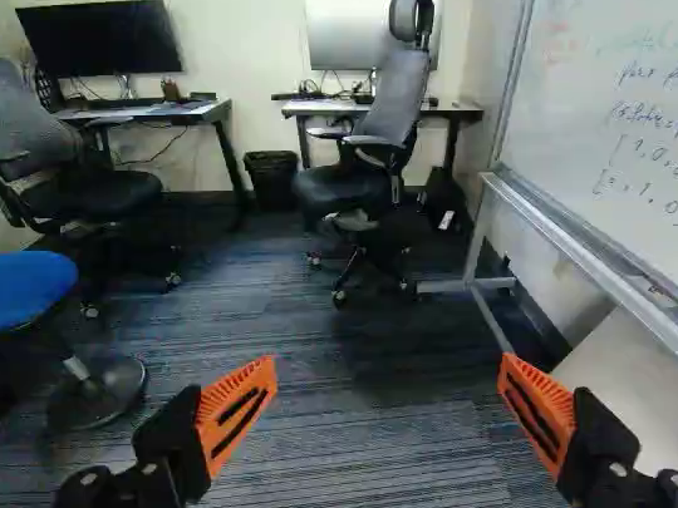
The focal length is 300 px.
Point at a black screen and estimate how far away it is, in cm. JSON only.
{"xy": [102, 40], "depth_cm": 165.8}
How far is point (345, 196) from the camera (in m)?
1.310
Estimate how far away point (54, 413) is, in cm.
101.4
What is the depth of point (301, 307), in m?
1.531
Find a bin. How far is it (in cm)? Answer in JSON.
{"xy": [271, 178], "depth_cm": 223.0}
